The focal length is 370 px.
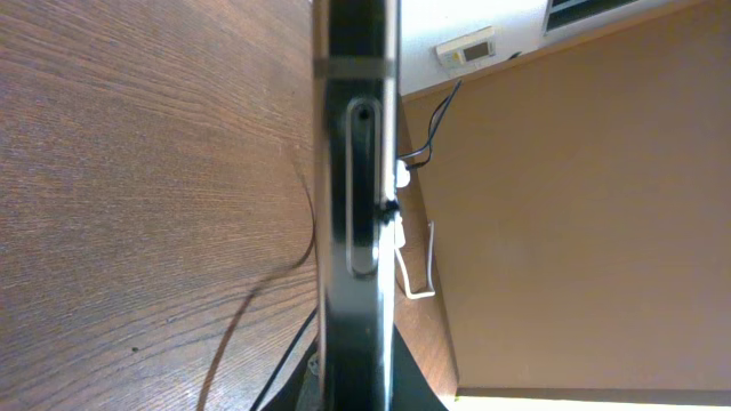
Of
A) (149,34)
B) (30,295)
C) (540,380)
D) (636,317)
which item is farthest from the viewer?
(540,380)

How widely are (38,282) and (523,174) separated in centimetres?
92.5

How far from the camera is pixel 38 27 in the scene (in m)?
0.197

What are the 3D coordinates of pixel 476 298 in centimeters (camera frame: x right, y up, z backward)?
(28.9, -24.0, -96.4)

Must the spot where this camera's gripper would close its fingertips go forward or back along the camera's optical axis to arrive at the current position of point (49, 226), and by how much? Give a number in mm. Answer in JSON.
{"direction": "forward", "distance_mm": 87}

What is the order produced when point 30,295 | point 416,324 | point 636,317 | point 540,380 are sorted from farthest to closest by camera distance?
point 540,380 > point 636,317 > point 416,324 > point 30,295

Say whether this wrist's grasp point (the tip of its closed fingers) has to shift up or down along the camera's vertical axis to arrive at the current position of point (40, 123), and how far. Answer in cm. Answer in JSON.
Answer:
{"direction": "up", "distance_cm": 7.6}

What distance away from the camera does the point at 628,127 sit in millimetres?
829

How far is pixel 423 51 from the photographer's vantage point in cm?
80.9

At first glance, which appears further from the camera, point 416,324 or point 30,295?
point 416,324

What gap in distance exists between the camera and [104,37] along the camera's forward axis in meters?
0.231

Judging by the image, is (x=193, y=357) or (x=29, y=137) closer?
(x=29, y=137)

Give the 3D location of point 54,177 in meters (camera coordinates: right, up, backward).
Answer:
(-0.160, 0.015, -0.188)

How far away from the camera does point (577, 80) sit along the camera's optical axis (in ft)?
2.845

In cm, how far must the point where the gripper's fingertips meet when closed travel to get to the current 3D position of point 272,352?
25.2

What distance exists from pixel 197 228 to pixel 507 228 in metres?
0.817

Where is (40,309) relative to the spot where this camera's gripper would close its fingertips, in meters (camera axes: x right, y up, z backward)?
(-0.151, -0.015, -0.076)

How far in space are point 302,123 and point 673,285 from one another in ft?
2.855

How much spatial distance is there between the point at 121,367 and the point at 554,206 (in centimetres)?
90.7

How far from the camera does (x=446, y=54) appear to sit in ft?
2.675

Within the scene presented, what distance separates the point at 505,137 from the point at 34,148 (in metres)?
0.917

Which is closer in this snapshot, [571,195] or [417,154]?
[571,195]

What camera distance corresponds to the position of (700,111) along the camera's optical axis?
78.0 cm

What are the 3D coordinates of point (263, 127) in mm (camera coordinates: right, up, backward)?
(-104, 80, -376)

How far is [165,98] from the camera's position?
0.266m

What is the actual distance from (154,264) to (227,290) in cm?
6.6

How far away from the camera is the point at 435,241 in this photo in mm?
1001
